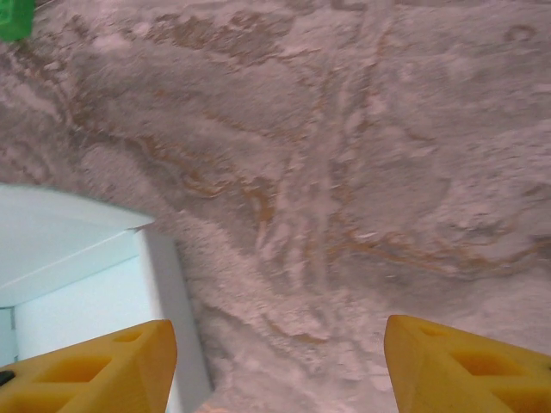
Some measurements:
camera range to the spot at pixel [380, 286]:
187 mm
distant one of the spot at pixel [275, 306], the spot at pixel [126, 268]:
The spot at pixel [126, 268]
camera range to the spot at pixel [489, 27]:
196 mm
the spot at pixel [256, 360] camera distance:
199 mm
depth at the spot at pixel [103, 186]:
255 mm
the spot at pixel [105, 184] distance to camera:
255 mm
the spot at pixel [256, 360] to the spot at pixel [380, 286] straight line:
85 mm
